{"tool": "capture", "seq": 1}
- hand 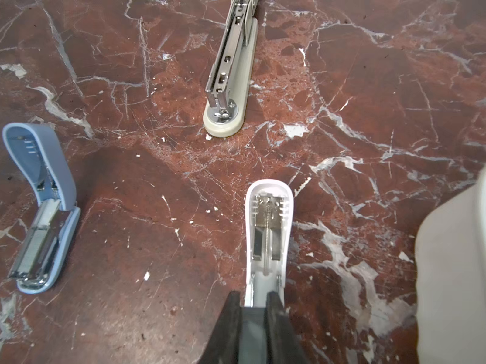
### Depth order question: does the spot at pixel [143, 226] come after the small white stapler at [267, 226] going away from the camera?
yes

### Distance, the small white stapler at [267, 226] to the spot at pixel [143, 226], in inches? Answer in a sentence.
The distance is about 4.0 inches.

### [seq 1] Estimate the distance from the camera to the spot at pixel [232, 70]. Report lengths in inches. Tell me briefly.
About 7.1 inches.

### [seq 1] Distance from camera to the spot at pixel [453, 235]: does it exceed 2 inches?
yes

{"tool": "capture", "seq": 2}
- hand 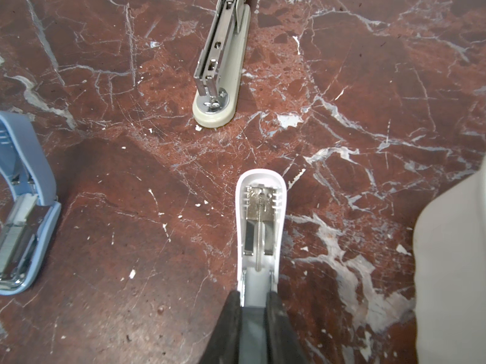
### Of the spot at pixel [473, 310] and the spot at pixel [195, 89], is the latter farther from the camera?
yes

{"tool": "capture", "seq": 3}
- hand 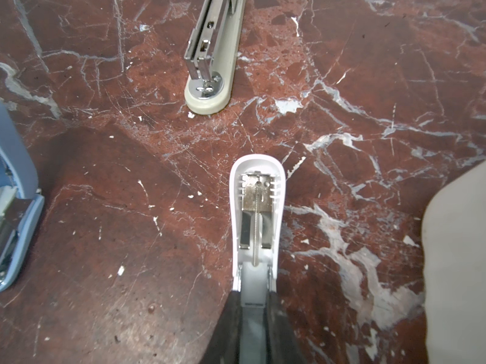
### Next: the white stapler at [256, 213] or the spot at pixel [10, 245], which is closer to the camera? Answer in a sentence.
The white stapler at [256, 213] is the nearer one.

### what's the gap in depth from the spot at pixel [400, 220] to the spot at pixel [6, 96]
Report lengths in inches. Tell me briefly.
Roughly 2.9 inches farther from the camera.

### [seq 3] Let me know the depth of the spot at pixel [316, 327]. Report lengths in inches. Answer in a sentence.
Its depth is about 4.3 inches.

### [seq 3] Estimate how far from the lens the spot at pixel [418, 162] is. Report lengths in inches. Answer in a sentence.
The camera is 5.4 inches from the spot at pixel [418, 162].

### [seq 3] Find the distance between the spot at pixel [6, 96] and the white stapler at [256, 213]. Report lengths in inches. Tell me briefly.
10.1 inches or so.

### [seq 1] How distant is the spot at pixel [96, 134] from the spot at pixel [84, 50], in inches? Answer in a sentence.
It comes to 5.3 inches.

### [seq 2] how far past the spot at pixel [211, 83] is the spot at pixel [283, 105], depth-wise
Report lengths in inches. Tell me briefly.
1.0 inches.

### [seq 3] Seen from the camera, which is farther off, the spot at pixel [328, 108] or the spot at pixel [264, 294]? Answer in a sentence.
I think the spot at pixel [328, 108].

